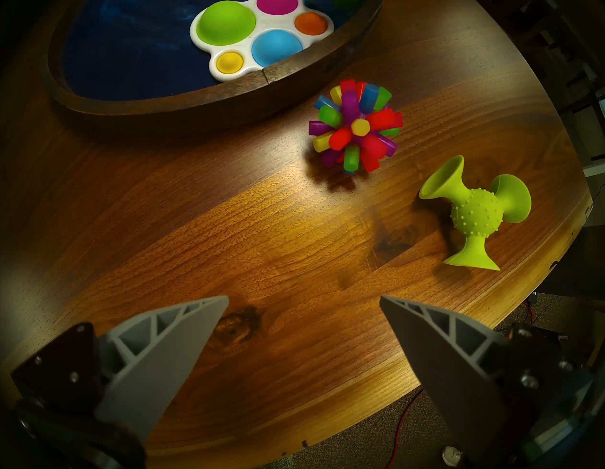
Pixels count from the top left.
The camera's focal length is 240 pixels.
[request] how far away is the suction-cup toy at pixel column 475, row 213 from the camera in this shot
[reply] roughly 18.9 centimeters
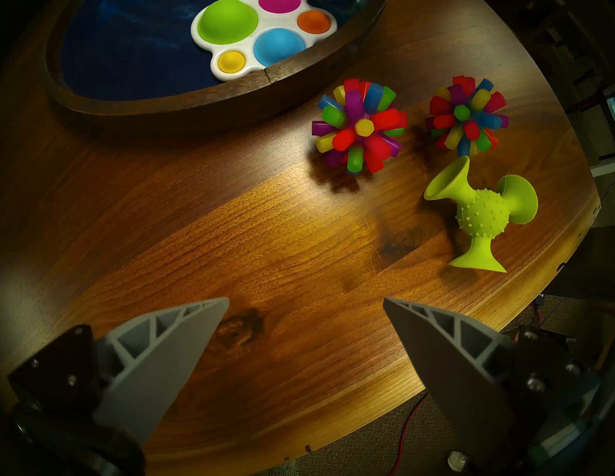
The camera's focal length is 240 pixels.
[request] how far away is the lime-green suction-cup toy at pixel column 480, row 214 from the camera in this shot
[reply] roughly 19.1 centimeters
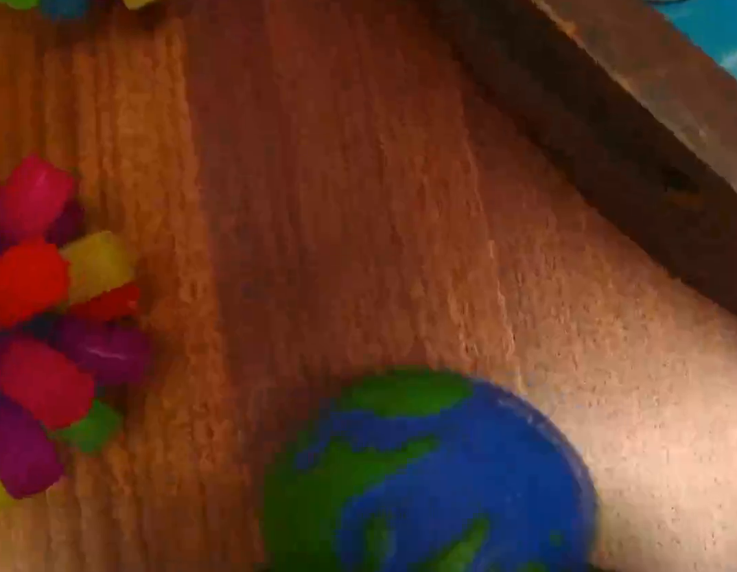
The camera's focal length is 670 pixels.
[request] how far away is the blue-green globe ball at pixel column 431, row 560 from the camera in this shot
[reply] roughly 9.1 centimeters
